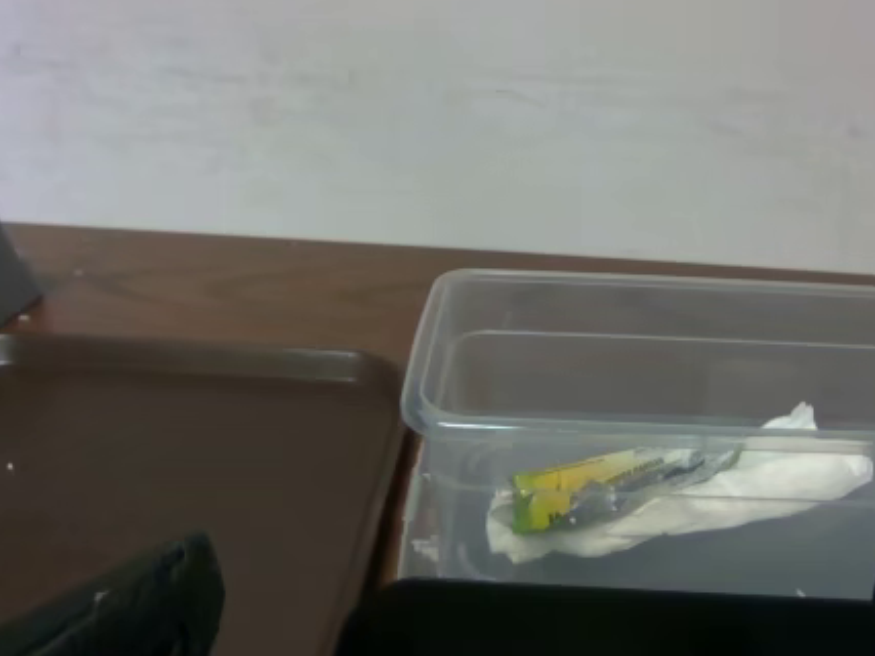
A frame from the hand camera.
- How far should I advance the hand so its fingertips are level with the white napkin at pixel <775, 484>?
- 5.4 inches
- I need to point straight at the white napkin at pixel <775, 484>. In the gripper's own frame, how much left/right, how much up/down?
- 3.5 inches right, 3.2 inches down
